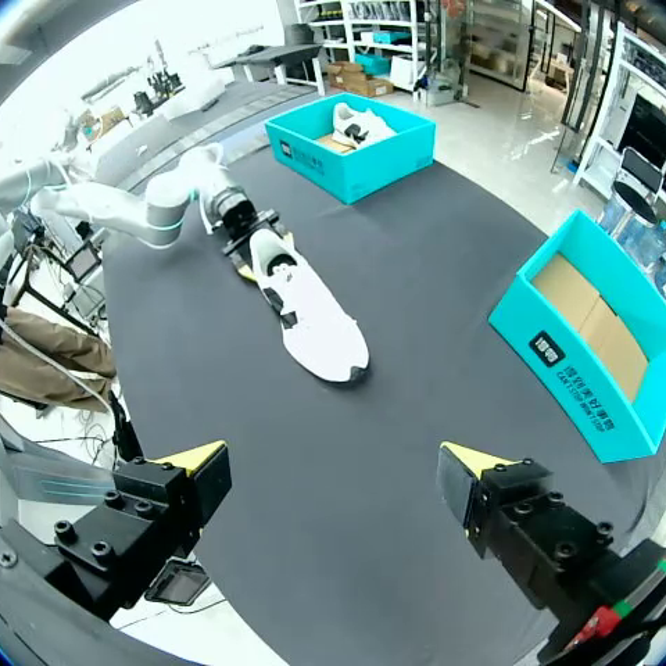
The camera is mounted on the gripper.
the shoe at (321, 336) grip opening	9.6 cm
